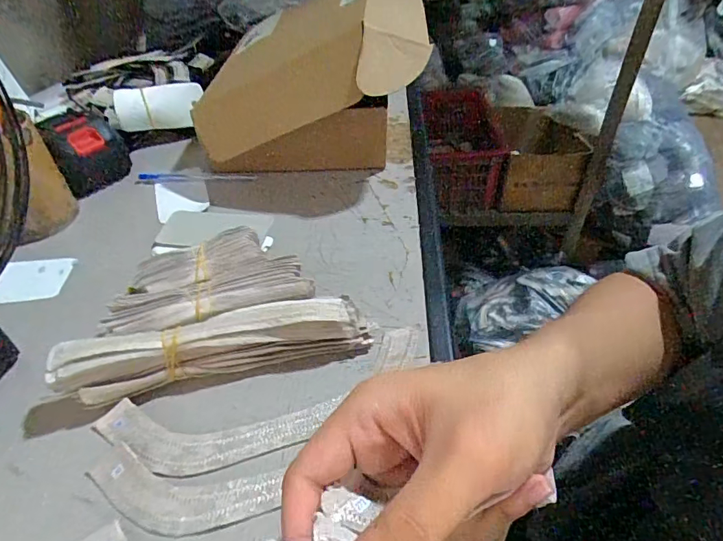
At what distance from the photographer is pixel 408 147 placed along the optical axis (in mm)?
559

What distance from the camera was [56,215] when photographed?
1.511 feet

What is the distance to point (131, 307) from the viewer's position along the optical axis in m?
0.329

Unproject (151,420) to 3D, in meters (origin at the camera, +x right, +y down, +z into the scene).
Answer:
(-0.132, 0.095, 0.288)

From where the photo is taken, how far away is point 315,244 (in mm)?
421

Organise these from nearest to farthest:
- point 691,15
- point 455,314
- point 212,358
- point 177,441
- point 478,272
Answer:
point 177,441 → point 212,358 → point 455,314 → point 478,272 → point 691,15

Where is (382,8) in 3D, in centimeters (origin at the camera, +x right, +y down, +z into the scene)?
(3.5, -43.9, 76.6)

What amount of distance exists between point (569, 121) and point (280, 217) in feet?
3.060

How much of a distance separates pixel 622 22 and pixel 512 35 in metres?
0.417

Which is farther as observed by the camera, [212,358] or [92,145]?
[92,145]

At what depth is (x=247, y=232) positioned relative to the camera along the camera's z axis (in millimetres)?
385

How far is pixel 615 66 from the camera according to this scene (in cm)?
112.6

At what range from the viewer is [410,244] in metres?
0.418

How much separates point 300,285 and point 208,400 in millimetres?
100

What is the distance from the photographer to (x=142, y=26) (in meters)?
0.766

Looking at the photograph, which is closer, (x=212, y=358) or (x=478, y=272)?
(x=212, y=358)

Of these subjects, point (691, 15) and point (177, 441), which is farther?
point (691, 15)

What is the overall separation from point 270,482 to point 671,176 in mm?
1287

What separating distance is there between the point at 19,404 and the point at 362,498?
0.840 feet

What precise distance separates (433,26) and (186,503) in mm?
1043

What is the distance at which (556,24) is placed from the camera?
1.946 meters

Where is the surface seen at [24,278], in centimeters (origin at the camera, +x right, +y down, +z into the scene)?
(-29.9, 0.7, 40.6)

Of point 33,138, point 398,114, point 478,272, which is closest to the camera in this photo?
point 33,138
